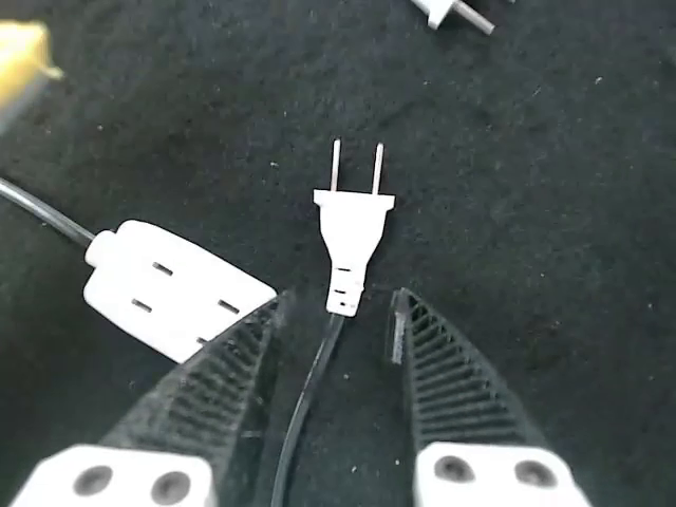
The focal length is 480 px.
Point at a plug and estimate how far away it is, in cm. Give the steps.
Position in the image: (354, 226)
Opposite edges: (319, 215), (381, 237)
Size in the image = sqrt((381 - 319)^2 + (237 - 215)^2) = 66 px
Physical size: about 2.0 cm
Depth = focal length * physical size / size in the image = 480 * 2.0 / 66 = 14.5 cm
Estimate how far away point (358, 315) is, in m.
0.151
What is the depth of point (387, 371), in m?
0.150
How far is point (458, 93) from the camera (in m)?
0.152
